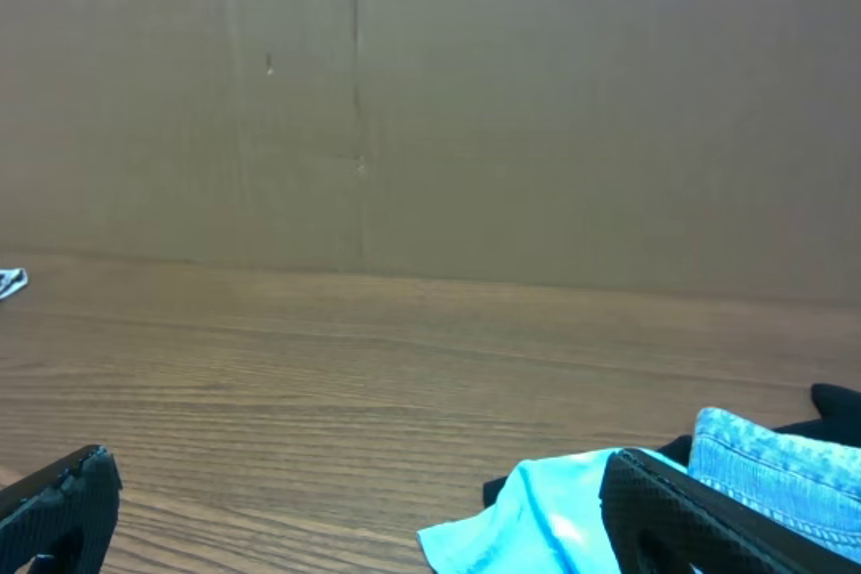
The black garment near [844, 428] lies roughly 17 inches from the fingertips.
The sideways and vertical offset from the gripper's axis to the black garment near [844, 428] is 13 inches to the right and 7 inches down.
